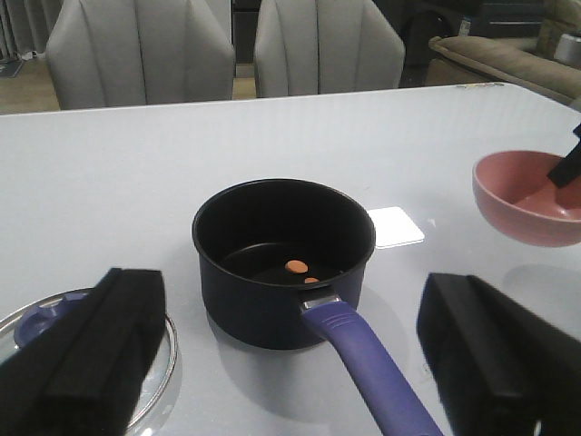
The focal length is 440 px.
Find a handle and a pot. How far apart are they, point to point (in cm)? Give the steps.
Handle: pixel (398, 411), depth ≈ 24.9 cm
Pot: pixel (259, 224), depth ≈ 50.7 cm
Gap in the image plane ≈ 13.0 cm
Depth gap = 50.7 − 24.9 = 25.8 cm
Distance = √(gap in the image plane² + depth gap²) = √(13.0² + 25.8²) = 28.9 cm
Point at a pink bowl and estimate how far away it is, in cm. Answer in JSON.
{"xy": [554, 222], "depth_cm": 40.3}
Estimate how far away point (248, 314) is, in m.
0.38
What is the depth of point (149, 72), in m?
1.31
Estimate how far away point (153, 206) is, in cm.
58.4
